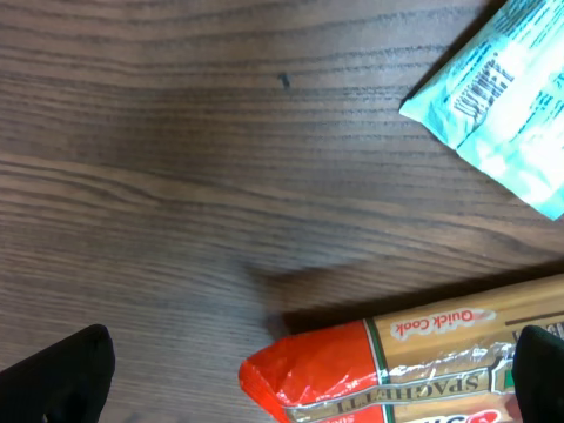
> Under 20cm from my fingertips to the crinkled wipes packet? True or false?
True.
